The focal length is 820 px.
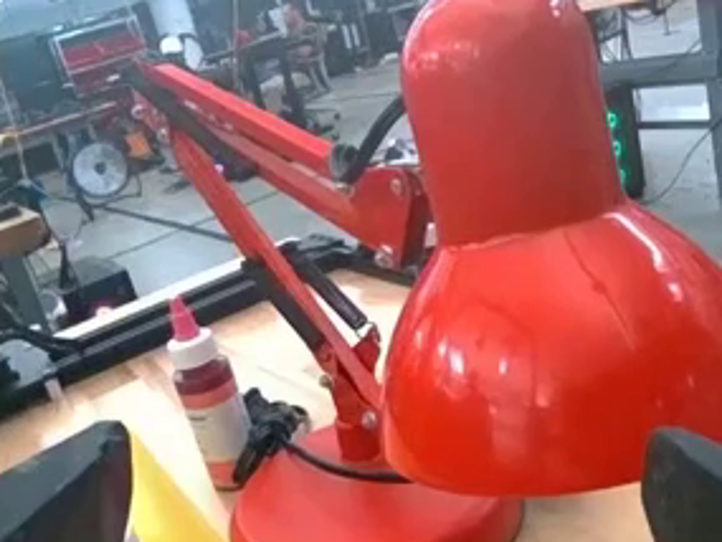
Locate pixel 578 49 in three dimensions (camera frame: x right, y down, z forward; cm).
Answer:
(6.0, -6.1, 23.6)

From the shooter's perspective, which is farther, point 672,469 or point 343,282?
point 343,282

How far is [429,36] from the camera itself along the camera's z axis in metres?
0.237

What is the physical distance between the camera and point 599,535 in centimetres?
37.0

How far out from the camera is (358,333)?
0.437 meters

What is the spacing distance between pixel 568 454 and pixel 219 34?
418.9cm

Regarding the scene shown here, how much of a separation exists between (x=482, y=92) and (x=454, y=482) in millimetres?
108

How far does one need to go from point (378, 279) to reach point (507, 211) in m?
0.581

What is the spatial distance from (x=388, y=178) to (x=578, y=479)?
153 mm

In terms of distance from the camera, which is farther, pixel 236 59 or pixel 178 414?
pixel 236 59

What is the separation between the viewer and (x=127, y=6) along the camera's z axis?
402.2 cm

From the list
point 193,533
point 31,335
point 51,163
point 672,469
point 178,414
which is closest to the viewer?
point 672,469

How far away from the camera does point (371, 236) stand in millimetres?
341

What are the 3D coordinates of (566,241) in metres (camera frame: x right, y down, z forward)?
(0.056, -0.008, 0.231)

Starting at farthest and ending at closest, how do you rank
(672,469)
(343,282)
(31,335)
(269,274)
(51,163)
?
(51,163) > (343,282) > (31,335) > (269,274) > (672,469)

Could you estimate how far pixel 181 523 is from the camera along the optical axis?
0.383m

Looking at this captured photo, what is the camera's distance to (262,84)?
4230mm

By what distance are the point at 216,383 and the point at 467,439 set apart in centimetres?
26.7

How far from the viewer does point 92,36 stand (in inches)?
157.07

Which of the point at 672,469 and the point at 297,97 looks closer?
the point at 672,469

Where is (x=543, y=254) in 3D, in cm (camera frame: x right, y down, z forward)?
(5.0, -0.4, 23.2)

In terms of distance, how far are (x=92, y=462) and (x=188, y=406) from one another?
1.289 ft

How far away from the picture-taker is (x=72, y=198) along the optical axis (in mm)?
4094
